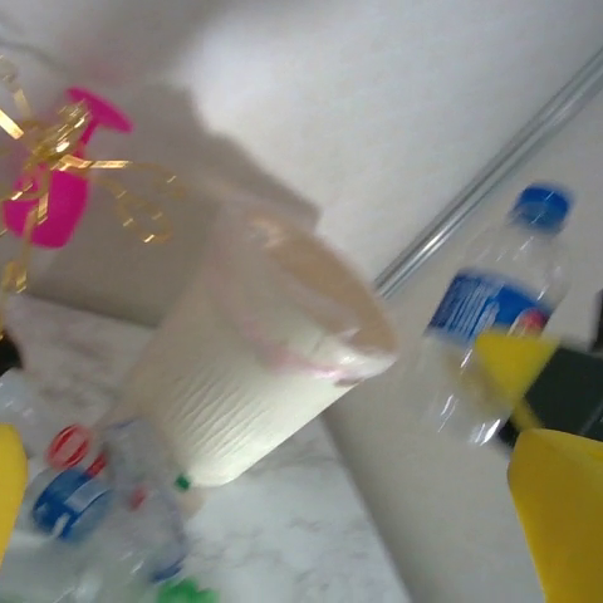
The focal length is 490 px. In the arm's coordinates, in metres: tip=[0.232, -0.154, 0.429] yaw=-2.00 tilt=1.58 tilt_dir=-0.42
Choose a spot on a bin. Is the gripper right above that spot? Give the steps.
Bin: pixel (240, 364)
Spot straight below the gripper: below the image
Error right in the image ≈ 0.125 m
Error up in the image ≈ 0.361 m
Image right, in the arm's axes = (cos(yaw), sin(yaw)) = (cos(-2.00), sin(-2.00)) = (-0.416, -0.909)
Image up, in the arm's axes = (-sin(yaw), cos(yaw)) = (0.909, -0.416)
Move = error right · image right + error up · image up = 0.125 · (-0.416, -0.909) + 0.361 · (0.909, -0.416) = (0.276, -0.264) m
New position = tip + move = (0.232, -0.154) + (0.276, -0.264) = (0.508, -0.418) m
Length of the move = √(0.276² + (-0.264)²) = 0.382 m
Lined up (within 0.02 m)? 0.382 ≥ 0.02, so no
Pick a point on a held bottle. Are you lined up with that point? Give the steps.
Held bottle: pixel (490, 315)
Spot straight below the gripper: below the image
Error right in the image ≈ 0.140 m
Error up in the image ≈ 0.168 m
Image right, in the arm's axes = (cos(yaw), sin(yaw)) = (cos(-2.00), sin(-2.00)) = (-0.416, -0.909)
Image up, in the arm's axes = (-sin(yaw), cos(yaw)) = (0.909, -0.416)
Move = error right · image right + error up · image up = 0.140 · (-0.416, -0.909) + 0.168 · (0.909, -0.416) = (0.094, -0.197) m
New position = tip + move = (0.232, -0.154) + (0.094, -0.197) = (0.326, -0.351) m
Length of the move = √(0.094² + (-0.197)²) = 0.218 m
Lined up (within 0.02 m)? 0.218 ≥ 0.02, so no
